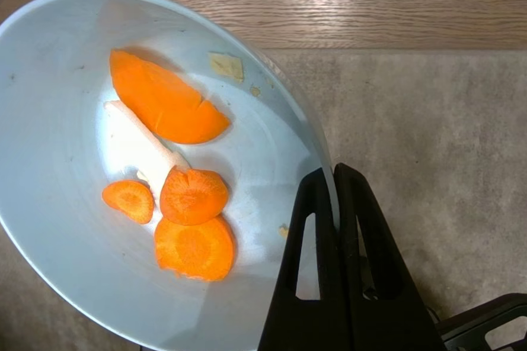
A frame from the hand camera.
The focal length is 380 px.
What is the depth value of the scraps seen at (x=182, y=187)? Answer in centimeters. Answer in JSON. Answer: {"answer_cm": 14.0}
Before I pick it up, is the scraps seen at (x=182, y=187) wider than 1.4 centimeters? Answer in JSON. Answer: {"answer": true}
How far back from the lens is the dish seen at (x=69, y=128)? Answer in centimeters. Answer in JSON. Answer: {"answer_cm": 13.9}
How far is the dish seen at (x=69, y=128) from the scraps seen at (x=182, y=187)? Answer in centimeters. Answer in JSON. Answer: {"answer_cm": 4.6}
